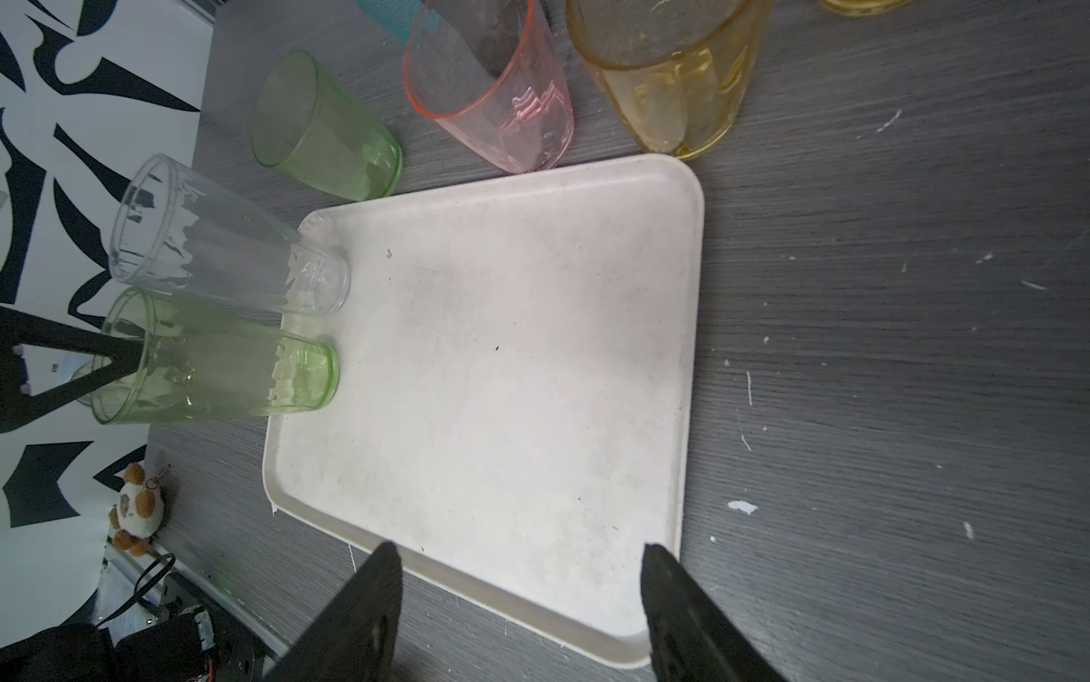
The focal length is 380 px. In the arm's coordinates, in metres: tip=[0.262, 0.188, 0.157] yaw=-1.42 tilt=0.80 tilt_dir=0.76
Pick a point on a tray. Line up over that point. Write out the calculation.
Tray: at (494, 446)
Going straight down, the gripper lands at: (656, 479)
Offset right in the image ≈ -0.107 m
Offset up in the image ≈ 0.012 m
Image right, in the arm's axes = (cos(yaw), sin(yaw)) = (cos(-1.42), sin(-1.42)) = (0.150, -0.989)
Image up, in the arm's axes = (-sin(yaw), cos(yaw)) = (0.989, 0.150)
Move = offset right * image right + offset up * image up = -0.107 * (0.150, -0.989) + 0.012 * (0.989, 0.150) = (-0.004, 0.108) m
Goal = tip + move = (0.262, 0.188) + (-0.004, 0.108) = (0.258, 0.296) m
Distance to move = sqrt((-0.004)^2 + 0.108^2) = 0.108 m
Already lined up (within 0.02 m)? 0.108 >= 0.02, so no
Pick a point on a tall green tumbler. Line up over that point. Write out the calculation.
Tall green tumbler: at (319, 138)
Going straight down, the gripper lands at: (656, 479)
Offset right in the image ≈ -0.200 m
Offset up in the image ≈ 0.210 m
Image right, in the arm's axes = (cos(yaw), sin(yaw)) = (cos(-1.42), sin(-1.42)) = (0.150, -0.989)
Image up, in the arm's axes = (-sin(yaw), cos(yaw)) = (0.989, 0.150)
Move = offset right * image right + offset up * image up = -0.200 * (0.150, -0.989) + 0.210 * (0.989, 0.150) = (0.178, 0.229) m
Goal = tip + move = (0.262, 0.188) + (0.178, 0.229) = (0.440, 0.417) m
Distance to move = sqrt(0.178^2 + 0.229^2) = 0.290 m
Already lined up (within 0.02 m)? 0.290 >= 0.02, so no
